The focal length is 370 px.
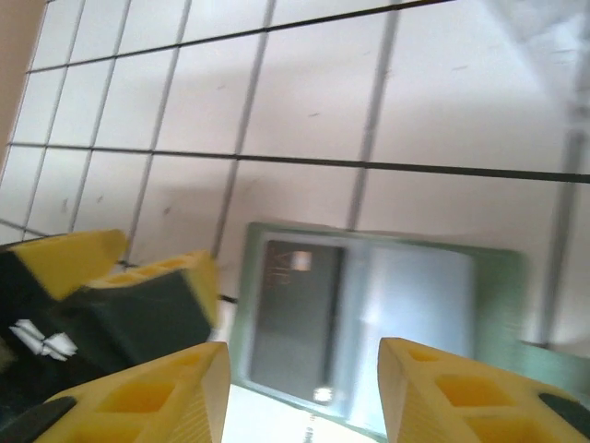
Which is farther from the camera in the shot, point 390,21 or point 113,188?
point 113,188

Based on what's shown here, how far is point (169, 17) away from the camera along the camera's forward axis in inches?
13.45

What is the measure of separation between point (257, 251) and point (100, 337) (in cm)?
12.6

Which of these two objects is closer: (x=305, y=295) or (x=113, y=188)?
(x=305, y=295)

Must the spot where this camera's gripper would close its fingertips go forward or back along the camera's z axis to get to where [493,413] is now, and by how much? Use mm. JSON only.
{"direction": "back", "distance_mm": 35}

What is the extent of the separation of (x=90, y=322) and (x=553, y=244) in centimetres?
19.3

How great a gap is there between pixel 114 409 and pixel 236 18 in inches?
11.94

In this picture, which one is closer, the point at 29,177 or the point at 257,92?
the point at 257,92

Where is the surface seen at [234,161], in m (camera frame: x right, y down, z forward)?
(-0.044, -0.047, 0.269)

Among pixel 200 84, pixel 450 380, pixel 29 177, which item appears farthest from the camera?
pixel 29 177

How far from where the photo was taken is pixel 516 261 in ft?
0.552

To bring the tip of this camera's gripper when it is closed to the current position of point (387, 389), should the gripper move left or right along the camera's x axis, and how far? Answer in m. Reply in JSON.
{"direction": "right", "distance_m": 0.020}

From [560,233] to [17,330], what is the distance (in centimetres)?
25.2

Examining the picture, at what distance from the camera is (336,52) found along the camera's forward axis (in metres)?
0.238

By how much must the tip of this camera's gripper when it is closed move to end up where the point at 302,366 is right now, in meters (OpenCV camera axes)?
(0.003, 0.046, 0.113)

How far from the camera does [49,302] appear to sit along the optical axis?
219 mm

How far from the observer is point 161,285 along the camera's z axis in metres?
0.143

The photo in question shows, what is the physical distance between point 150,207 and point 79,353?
7.80 inches

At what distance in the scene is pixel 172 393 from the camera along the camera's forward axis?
0.065 metres

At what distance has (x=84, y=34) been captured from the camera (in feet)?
1.384

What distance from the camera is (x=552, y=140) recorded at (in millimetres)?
169

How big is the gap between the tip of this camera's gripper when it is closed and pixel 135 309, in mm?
74

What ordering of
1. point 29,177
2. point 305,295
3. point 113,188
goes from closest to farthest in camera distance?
point 305,295, point 113,188, point 29,177

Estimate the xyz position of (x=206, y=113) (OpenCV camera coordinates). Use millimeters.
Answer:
(-71, -90, 293)

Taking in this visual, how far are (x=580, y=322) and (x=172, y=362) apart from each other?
16.6 cm

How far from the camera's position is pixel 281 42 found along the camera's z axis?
10.39 inches

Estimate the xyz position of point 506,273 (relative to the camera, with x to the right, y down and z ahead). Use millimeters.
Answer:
(100, 23, 170)
